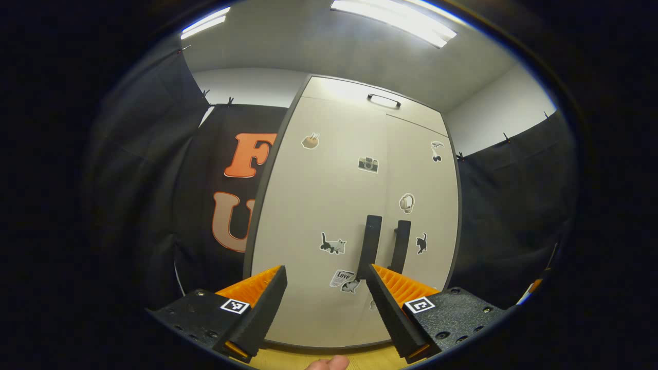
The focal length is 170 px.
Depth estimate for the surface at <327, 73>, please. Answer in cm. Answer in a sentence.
The distance between the lens and the surface at <327, 73> is 143.7 cm.
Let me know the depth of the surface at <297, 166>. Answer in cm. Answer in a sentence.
The photo places the surface at <297, 166> at a depth of 33.1 cm.
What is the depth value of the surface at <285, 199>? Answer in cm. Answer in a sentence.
Judging by eye, the surface at <285, 199> is 30.9 cm from the camera.
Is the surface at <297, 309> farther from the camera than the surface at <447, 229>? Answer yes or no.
no
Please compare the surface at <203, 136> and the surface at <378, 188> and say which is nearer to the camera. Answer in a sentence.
In the depth comparison of the surface at <203, 136> and the surface at <378, 188>, the closer one is the surface at <378, 188>.
